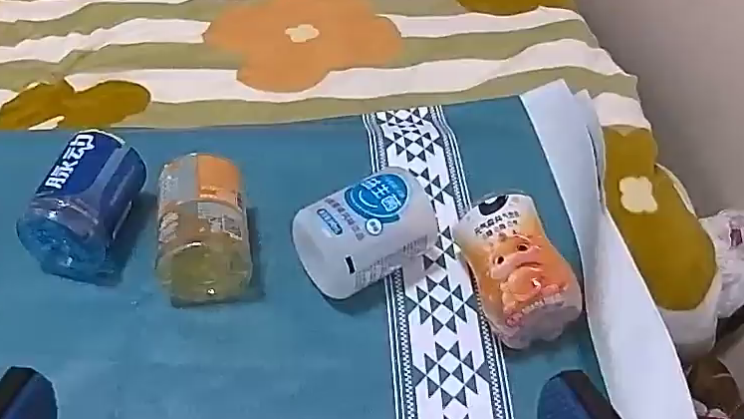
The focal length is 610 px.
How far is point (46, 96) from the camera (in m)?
0.843
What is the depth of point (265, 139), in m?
0.494
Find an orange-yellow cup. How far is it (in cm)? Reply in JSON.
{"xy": [203, 227], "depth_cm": 35.7}
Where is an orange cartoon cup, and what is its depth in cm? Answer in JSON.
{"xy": [519, 279], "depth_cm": 32.9}
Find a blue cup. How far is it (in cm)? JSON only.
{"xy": [82, 201], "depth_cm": 37.5}
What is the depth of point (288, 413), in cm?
33.9
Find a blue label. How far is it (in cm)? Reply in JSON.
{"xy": [379, 196], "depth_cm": 36.5}
